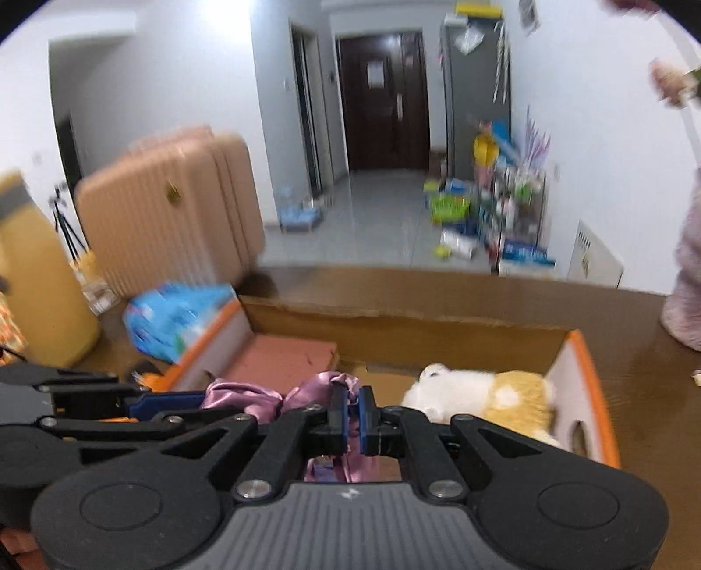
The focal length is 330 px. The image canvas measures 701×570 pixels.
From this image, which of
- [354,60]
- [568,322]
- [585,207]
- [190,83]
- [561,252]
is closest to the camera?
[568,322]

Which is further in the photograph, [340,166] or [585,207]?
[340,166]

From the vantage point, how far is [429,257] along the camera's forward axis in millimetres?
2125

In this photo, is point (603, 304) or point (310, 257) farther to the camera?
point (310, 257)

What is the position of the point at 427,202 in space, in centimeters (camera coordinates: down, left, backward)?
(-101.6, -67.3, -272.1)

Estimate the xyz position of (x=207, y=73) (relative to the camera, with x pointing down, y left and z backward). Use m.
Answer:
(-2.036, 1.205, -1.953)

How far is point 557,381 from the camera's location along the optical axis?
0.795 feet

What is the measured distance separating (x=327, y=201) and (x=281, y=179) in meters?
0.700

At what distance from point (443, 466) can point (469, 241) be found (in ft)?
7.443

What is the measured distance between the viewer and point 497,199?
1.829 metres

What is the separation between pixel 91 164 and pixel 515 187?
435.6 cm

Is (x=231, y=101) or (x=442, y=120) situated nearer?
(x=231, y=101)

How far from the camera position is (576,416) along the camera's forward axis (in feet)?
0.640

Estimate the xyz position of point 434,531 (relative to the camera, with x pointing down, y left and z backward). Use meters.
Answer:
(0.036, -0.014, -0.045)

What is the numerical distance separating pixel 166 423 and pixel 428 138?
4609mm

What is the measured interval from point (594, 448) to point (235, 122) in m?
2.884

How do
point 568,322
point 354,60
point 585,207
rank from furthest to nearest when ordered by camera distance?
point 354,60, point 585,207, point 568,322

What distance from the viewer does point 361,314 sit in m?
0.291

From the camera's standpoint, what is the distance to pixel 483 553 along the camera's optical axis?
0.126 ft

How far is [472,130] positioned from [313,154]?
1.759 meters

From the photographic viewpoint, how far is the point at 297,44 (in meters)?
2.525

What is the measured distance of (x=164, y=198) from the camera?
1.148ft

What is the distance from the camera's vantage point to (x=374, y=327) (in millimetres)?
291
